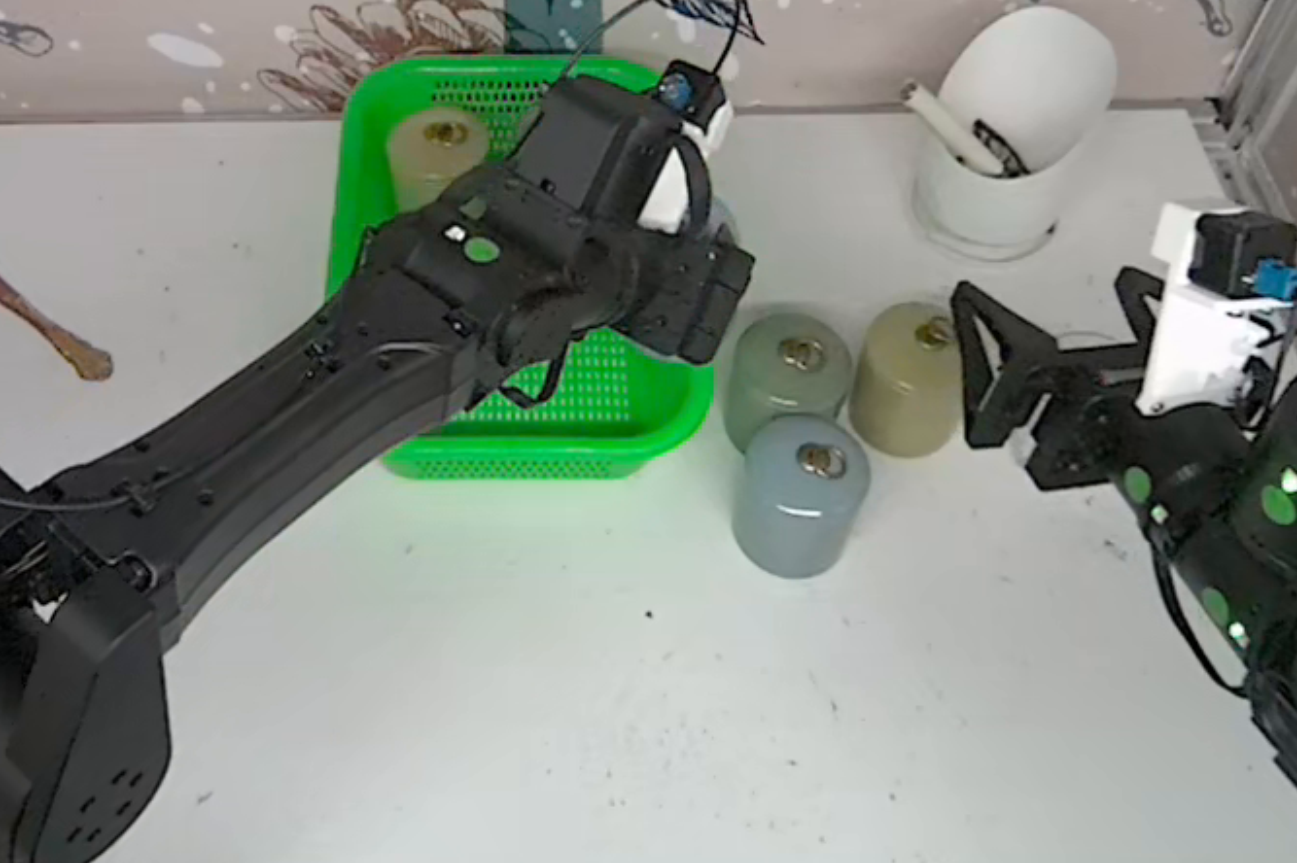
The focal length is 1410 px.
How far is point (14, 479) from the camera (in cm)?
49.8
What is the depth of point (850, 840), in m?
0.847
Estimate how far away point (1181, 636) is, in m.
0.620
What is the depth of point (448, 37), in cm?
122.0
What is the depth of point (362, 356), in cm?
56.1
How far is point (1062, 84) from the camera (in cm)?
106.8
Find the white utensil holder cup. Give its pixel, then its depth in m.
(1047, 76), 1.077 m
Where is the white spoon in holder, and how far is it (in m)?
(975, 152), 1.065 m
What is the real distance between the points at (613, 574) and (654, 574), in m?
0.028
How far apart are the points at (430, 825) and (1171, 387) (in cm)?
50.4
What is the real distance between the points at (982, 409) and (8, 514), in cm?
41.9
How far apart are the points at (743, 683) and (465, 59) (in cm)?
59.0
